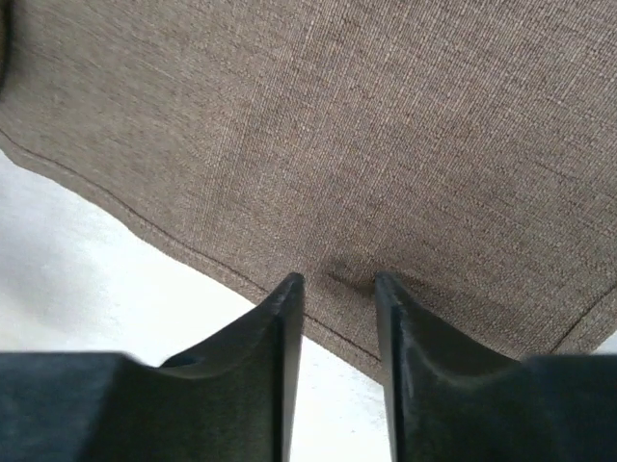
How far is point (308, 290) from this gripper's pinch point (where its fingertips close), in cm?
2.2

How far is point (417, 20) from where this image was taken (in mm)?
115

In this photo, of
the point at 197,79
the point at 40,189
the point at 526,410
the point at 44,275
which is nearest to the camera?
the point at 526,410

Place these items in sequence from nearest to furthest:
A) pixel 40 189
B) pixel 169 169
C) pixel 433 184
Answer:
pixel 433 184 → pixel 169 169 → pixel 40 189

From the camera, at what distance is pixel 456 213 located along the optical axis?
0.130 meters

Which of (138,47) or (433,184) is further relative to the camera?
(138,47)

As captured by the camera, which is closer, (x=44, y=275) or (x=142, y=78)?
(x=142, y=78)

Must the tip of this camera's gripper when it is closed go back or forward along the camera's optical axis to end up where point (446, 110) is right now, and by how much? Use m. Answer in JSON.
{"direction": "back", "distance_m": 0.029}

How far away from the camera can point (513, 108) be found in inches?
4.42

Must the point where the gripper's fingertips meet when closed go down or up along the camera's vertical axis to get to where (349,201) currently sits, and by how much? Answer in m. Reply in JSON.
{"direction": "up", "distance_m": 0.028}

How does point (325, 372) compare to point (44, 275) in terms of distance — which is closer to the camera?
point (325, 372)

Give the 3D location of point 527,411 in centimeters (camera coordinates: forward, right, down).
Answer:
(3.1, 1.7, 1.4)

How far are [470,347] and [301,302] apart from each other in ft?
0.204

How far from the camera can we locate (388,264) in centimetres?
14.7

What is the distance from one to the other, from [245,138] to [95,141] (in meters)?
0.074

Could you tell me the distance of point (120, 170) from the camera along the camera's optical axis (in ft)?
0.607

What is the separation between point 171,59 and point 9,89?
0.301ft

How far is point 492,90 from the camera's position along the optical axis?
0.113 meters

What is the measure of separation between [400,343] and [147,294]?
6.13 inches

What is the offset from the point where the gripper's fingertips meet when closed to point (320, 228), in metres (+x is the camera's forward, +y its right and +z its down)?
(0.004, -0.007, -0.019)

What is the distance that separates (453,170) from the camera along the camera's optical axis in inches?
4.94

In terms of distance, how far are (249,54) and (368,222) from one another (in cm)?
6.9

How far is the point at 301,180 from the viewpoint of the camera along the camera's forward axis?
14.9 centimetres

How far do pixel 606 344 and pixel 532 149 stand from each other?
0.068 metres

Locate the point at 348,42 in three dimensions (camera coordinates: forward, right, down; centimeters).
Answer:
(12.5, 1.2, -5.6)

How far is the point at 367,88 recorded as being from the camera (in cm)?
12.8

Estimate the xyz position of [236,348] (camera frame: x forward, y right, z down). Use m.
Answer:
(0.082, -0.014, 0.023)
